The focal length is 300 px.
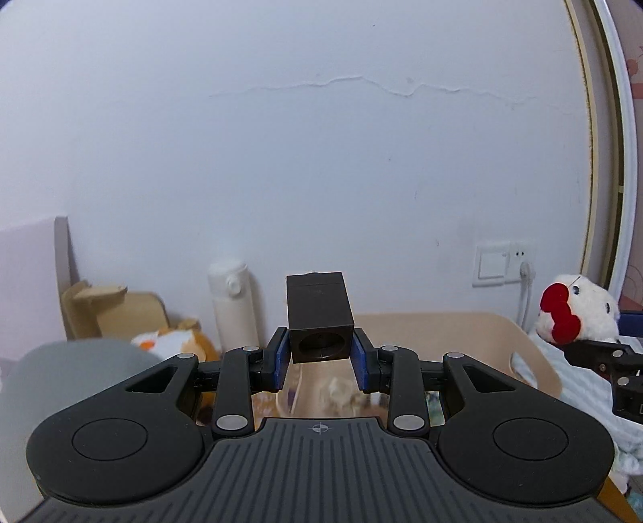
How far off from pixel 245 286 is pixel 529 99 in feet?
2.166

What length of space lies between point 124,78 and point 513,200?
766mm

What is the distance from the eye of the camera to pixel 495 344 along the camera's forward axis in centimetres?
37.5

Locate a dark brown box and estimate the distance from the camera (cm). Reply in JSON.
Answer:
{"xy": [320, 318], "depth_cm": 13.8}

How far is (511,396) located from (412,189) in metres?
0.459

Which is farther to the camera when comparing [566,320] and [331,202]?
[331,202]

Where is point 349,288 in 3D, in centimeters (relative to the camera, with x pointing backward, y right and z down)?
(-52.3, 4.9, 4.2)

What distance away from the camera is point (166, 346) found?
355mm

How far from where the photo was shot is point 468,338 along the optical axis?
0.395 meters

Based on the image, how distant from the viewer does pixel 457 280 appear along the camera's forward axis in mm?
542

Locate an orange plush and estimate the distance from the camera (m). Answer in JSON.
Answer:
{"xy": [181, 342], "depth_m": 0.364}

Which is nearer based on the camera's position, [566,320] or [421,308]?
[566,320]

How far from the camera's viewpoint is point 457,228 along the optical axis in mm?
509

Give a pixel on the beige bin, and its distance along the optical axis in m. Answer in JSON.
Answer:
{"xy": [474, 326], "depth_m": 0.388}

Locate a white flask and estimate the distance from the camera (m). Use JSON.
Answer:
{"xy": [233, 301], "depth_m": 0.435}

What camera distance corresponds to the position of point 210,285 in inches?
16.99

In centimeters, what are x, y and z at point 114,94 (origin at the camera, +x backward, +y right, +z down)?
(-36.8, -36.2, -29.7)

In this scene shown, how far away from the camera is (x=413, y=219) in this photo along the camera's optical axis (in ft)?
1.627

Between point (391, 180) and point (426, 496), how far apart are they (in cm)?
47.8

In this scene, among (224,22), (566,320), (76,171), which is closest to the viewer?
(566,320)

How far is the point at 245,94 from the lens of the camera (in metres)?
0.405

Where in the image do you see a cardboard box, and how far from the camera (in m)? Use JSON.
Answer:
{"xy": [113, 309], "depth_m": 0.435}
